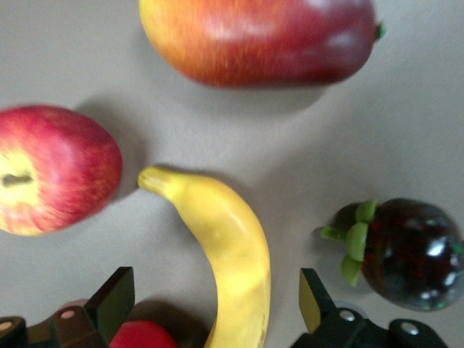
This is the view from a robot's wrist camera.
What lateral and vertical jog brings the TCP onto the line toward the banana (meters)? right by 0.004, up by 0.036
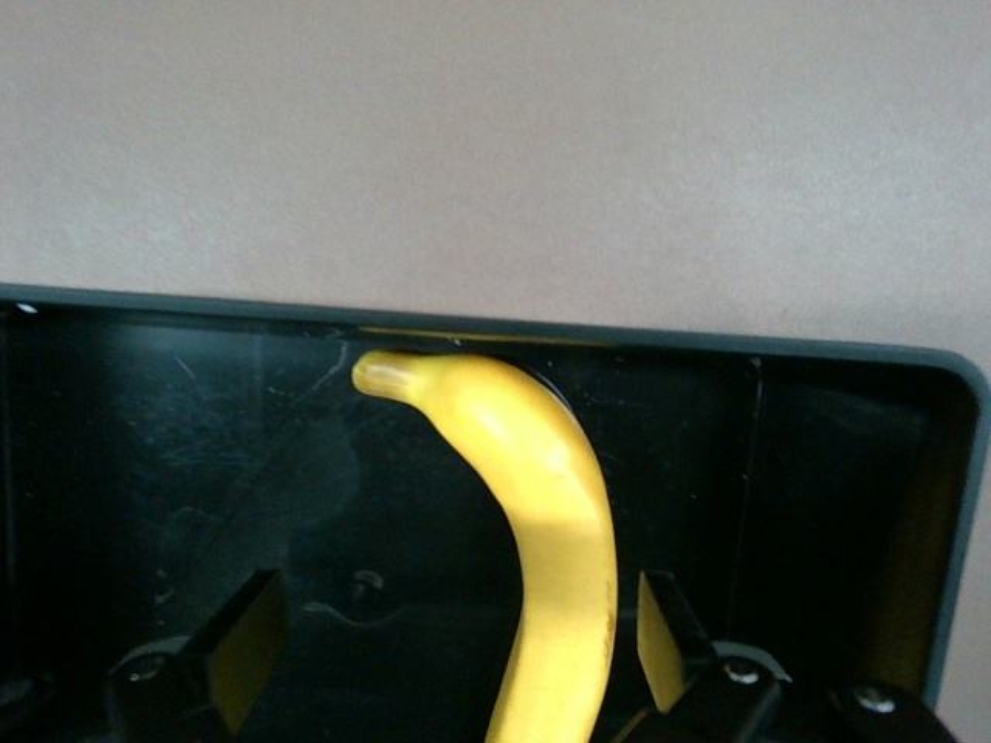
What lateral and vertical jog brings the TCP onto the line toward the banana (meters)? right by 0.011, up by 0.045
